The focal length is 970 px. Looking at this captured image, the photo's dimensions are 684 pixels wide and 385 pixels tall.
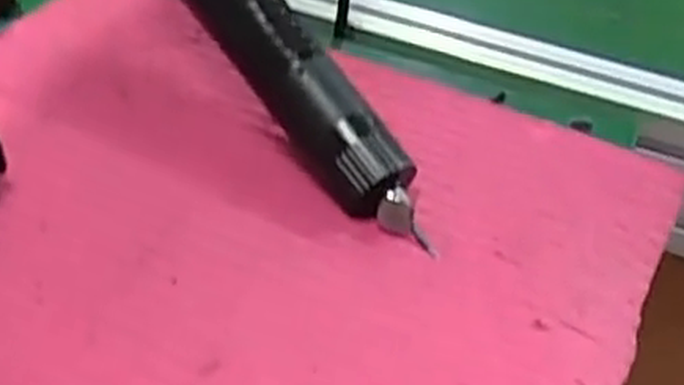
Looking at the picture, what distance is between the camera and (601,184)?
17.00 inches

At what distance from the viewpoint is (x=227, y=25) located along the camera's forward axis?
1.378ft

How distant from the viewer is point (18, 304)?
328 millimetres

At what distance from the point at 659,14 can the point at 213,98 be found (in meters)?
0.934

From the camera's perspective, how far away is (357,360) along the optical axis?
0.331 meters

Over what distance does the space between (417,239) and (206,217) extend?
8.4 centimetres

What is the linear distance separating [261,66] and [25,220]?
0.118m

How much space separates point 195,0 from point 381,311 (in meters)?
0.166

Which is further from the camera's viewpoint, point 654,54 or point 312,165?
point 654,54

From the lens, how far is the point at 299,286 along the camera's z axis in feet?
1.170

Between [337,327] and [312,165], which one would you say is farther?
[312,165]

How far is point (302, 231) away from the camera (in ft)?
1.260

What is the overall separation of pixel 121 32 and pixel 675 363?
62.9 cm

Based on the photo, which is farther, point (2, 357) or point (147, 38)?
point (147, 38)

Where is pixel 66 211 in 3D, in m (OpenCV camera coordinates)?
(-0.108, 0.007, 0.374)

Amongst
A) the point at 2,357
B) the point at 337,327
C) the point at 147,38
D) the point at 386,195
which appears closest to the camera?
the point at 2,357

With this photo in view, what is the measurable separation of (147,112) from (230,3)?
0.061 m

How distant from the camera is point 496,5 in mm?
1298

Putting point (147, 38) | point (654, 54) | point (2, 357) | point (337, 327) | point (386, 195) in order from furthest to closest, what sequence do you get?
point (654, 54) → point (147, 38) → point (386, 195) → point (337, 327) → point (2, 357)

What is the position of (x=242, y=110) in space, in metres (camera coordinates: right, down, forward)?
(-0.045, -0.037, 0.441)

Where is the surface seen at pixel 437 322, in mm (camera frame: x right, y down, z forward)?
(35, 48, 356)

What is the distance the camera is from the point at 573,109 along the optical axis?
500 millimetres

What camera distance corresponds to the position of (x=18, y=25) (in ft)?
1.552
